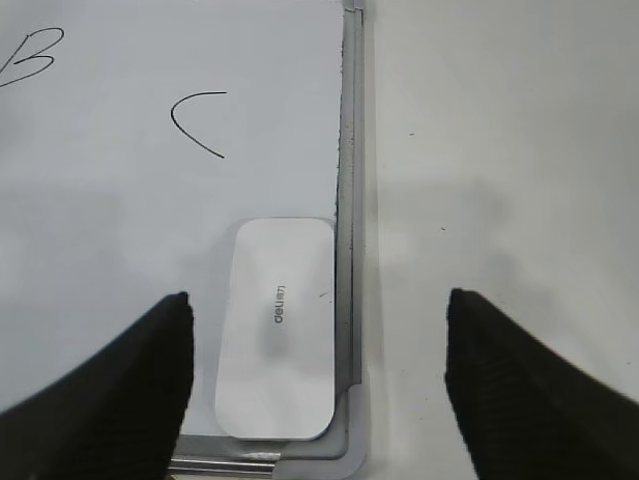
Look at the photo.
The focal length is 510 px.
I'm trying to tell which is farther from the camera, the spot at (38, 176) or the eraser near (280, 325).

the spot at (38, 176)

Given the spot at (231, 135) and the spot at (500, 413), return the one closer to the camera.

the spot at (500, 413)

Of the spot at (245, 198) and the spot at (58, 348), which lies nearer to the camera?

the spot at (58, 348)

